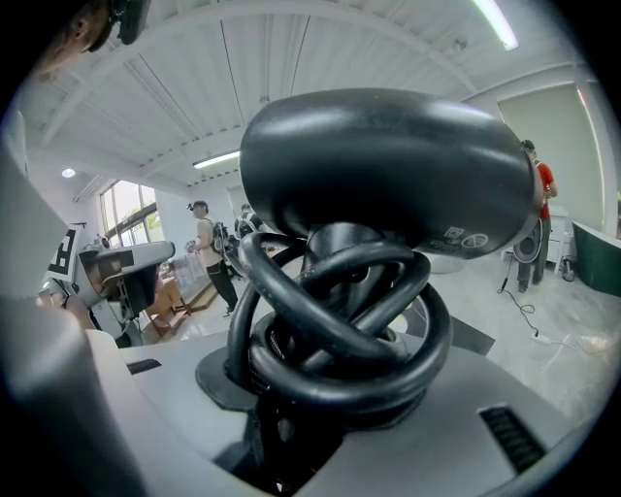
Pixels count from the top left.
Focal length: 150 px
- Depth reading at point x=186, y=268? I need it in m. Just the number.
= 3.12
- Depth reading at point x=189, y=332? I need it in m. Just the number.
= 1.71
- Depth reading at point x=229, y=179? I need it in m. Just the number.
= 3.59
